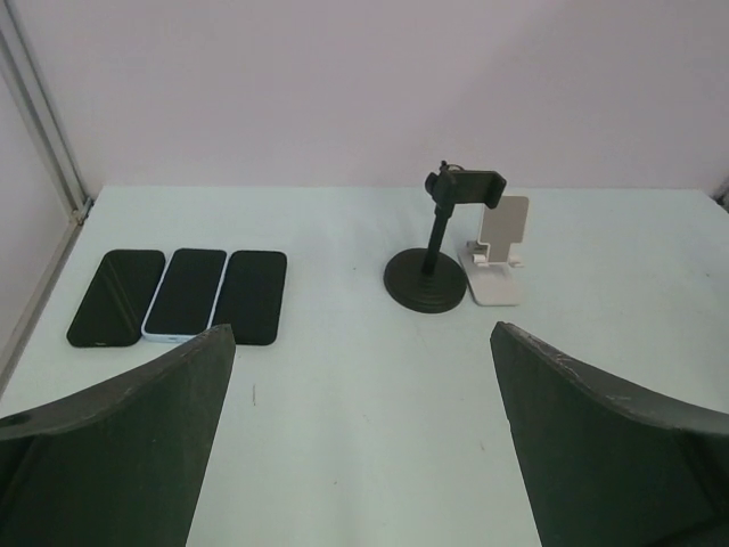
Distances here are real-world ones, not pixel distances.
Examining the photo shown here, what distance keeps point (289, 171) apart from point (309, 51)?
18.6cm

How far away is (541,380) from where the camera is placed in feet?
0.36

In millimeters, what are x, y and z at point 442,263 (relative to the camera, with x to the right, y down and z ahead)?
(102, -19, 613)

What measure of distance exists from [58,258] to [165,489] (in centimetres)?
65.1

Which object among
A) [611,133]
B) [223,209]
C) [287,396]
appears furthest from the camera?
[611,133]

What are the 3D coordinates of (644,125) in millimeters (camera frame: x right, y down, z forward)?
(470, -258, 752)

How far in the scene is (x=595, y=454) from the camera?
0.273ft

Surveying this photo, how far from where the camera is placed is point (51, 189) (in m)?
0.63

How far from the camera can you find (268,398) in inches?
18.16

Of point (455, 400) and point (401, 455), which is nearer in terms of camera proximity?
point (401, 455)

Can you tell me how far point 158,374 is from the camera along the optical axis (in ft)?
0.33

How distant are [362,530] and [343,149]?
1.738 feet

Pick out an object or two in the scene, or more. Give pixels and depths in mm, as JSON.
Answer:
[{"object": "empty clamp", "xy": [434, 247], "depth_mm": 562}]

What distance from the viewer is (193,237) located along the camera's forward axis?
0.62m

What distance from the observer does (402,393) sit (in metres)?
0.48

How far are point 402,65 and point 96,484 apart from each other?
2.130 feet

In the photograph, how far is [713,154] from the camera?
819mm

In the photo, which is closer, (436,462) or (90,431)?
(90,431)
